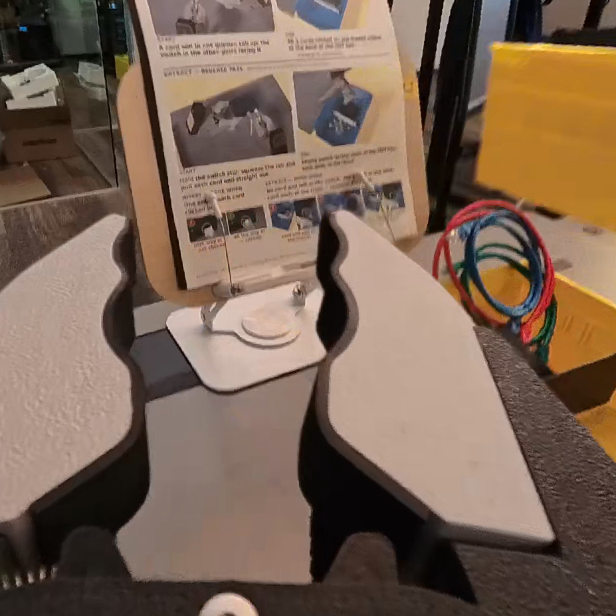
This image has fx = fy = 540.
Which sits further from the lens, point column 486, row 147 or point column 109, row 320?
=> point column 486, row 147
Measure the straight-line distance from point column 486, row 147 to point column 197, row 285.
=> 272 mm
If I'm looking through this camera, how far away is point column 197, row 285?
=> 494 mm
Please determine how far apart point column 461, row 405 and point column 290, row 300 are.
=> 658 mm
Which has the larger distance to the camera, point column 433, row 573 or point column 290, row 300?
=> point column 290, row 300
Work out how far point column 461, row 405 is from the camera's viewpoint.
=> 83 mm
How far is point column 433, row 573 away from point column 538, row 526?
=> 13 mm
